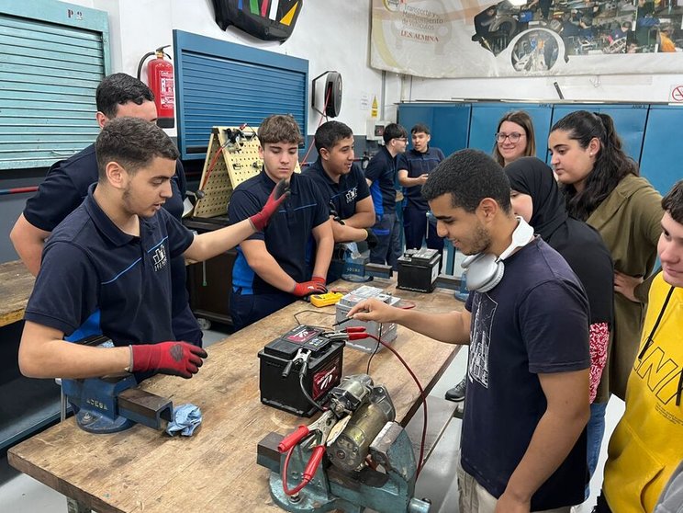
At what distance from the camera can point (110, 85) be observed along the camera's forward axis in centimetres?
174

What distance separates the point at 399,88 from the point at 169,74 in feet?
12.3

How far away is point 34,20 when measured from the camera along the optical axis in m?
2.15

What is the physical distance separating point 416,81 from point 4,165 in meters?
4.83

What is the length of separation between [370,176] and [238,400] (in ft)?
10.3

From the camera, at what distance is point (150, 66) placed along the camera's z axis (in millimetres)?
2635

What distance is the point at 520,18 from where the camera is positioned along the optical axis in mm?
5242

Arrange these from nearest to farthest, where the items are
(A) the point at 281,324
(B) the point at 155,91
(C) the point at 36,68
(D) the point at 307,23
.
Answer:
(A) the point at 281,324, (C) the point at 36,68, (B) the point at 155,91, (D) the point at 307,23

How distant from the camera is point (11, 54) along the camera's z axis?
6.84 feet

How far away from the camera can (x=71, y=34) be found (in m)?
2.31

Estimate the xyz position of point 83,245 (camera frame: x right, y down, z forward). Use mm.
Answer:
(-600, -25, 1107)

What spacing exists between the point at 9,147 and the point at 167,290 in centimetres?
135

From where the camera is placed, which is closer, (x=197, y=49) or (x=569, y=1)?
(x=197, y=49)

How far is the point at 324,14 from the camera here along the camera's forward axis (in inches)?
174

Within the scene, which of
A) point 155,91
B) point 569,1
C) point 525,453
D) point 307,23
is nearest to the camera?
point 525,453

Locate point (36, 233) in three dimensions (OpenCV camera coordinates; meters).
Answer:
(-1.00, -0.07, 1.55)

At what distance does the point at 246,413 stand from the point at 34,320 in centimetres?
52

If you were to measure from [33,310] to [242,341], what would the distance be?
0.66 m

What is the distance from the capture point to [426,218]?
4426 millimetres

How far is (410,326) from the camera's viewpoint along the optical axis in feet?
4.39

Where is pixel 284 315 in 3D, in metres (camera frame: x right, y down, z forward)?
(-0.21, 0.22, 1.76)

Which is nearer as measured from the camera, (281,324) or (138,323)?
(138,323)

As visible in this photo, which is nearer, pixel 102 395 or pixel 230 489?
pixel 230 489
